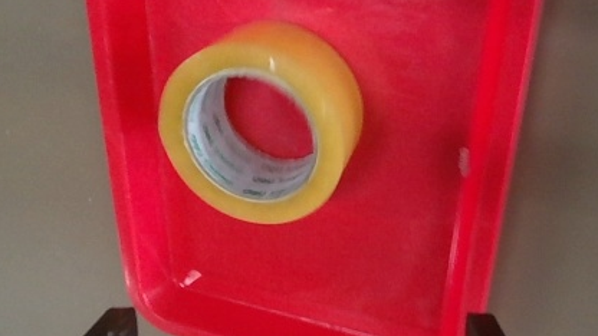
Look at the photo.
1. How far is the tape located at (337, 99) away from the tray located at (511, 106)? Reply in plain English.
That's roughly 9.5 cm.
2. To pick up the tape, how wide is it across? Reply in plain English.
Around 12.5 cm across.
